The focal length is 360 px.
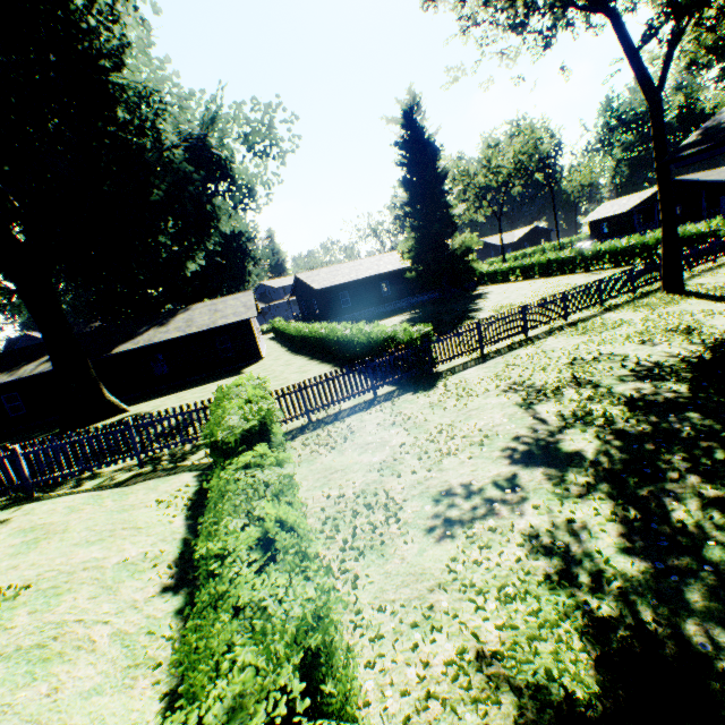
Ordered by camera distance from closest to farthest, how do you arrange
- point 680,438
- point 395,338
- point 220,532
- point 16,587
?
1. point 220,532
2. point 16,587
3. point 680,438
4. point 395,338

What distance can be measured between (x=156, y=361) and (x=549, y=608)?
37834mm

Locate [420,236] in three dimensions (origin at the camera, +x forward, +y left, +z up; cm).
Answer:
(3734, -601, 1301)

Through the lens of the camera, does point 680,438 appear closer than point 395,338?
Yes

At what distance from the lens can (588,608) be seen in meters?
3.87

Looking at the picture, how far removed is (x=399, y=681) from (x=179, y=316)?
3192 cm

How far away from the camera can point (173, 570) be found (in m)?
5.77

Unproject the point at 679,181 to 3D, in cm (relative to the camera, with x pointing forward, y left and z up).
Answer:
(4462, -3898, 2224)

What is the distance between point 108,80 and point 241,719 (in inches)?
774

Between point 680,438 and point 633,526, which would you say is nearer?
point 633,526

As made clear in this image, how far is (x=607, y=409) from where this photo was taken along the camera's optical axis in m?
7.98

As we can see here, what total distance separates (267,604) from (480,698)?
232cm

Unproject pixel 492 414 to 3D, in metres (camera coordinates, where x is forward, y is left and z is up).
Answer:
(9.21, -3.30, -1.31)

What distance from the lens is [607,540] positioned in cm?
471

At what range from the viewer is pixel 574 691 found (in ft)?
10.6

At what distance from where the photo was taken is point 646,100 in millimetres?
15680

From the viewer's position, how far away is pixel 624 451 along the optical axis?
6.41 meters

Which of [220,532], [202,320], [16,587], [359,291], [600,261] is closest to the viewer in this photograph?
[220,532]

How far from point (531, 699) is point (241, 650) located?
9.10 ft

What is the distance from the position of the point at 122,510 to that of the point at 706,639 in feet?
31.0

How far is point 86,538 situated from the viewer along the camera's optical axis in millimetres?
6422

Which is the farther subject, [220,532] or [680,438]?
[680,438]

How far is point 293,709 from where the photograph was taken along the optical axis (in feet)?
7.57
